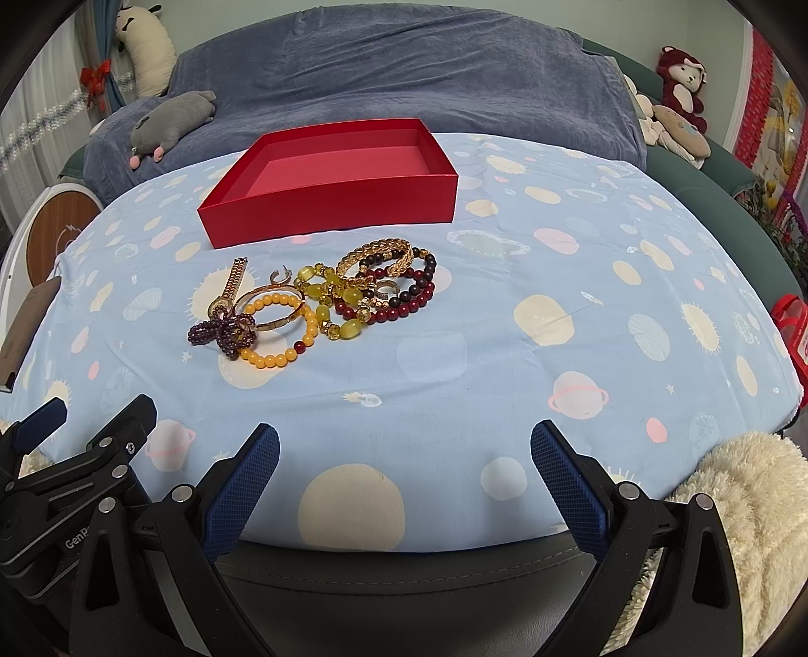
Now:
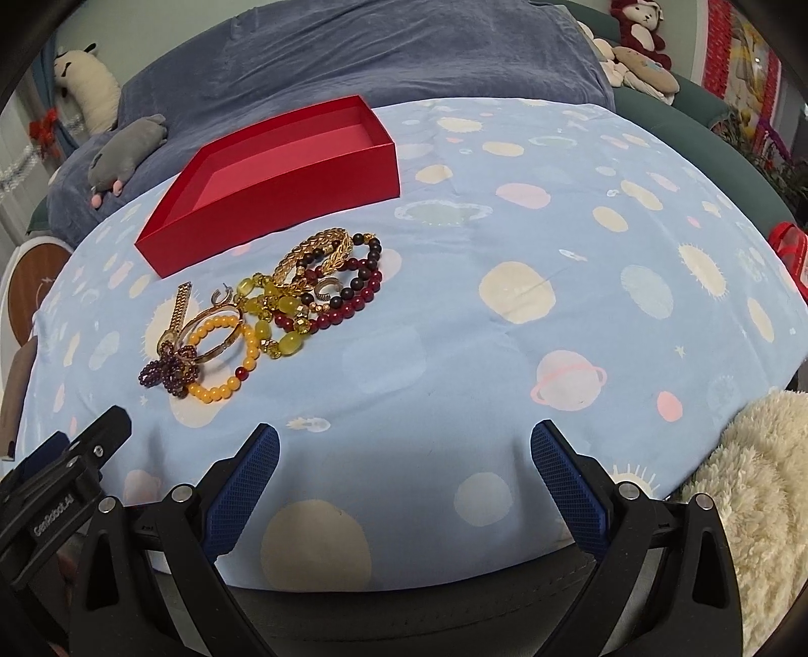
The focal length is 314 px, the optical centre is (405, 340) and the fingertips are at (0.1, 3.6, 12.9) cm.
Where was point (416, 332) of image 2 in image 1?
[462, 338]
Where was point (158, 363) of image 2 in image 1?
[210, 324]
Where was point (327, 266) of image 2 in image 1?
[391, 270]
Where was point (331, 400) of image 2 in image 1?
[383, 382]
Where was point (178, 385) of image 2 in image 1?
[231, 347]
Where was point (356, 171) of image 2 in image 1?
[417, 193]
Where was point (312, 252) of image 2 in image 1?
[374, 255]
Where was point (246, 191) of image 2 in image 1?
[313, 188]
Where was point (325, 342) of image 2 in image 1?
[380, 334]
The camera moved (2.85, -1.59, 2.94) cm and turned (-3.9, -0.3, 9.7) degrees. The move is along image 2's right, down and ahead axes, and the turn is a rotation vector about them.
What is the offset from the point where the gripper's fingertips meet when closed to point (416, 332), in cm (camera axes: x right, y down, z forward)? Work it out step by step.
Match in image 1: (462, 338)
Lens distortion: small
Without the rotation = (462, 338) rotated by (3.9, 0.3, -9.7) degrees = (461, 307)
Shift in x = 461 − 416 = 45 px
Pixels from centre = 461 − 405 = 56 px
Depth = (focal length × move right − pixels from centre × move ahead) ÷ shift = (314 × 2.85 − 56 × 2.94) ÷ 45 = (894.9 − 164.64) ÷ 45 = 730.26 ÷ 45 = 16.2 cm
Right of the camera = (x − centre x) × depth ÷ focal length = (416 − 405) × 16.2 ÷ 314 = 0.6 cm
Down from the camera = (y − centre y) × depth ÷ focal length = (332 − 340) × 16.2 ÷ 314 = -0.4 cm
From the fingertips = (right, down, depth) − fingertips = (0.6, -0.4, 16.2) − (0.1, 3.6, 12.9) = (0.5, -4.0, 3.3) cm
If I closed now, would that point be between the fingertips? no
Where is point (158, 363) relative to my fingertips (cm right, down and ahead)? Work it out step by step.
Match in image 1: (210, 324)
Lens distortion: too large to triangulate
Estimated depth ≈ 16.4 cm
Right of the camera ≈ -16.8 cm
Down from the camera ≈ 1.6 cm
From the fingertips = (right, down, depth) − fingertips = (-16.8, 1.6, 16.4) − (0.1, 3.6, 12.9) = (-16.9, -2.0, 3.5) cm
If I closed now, would that point be between the fingertips? no
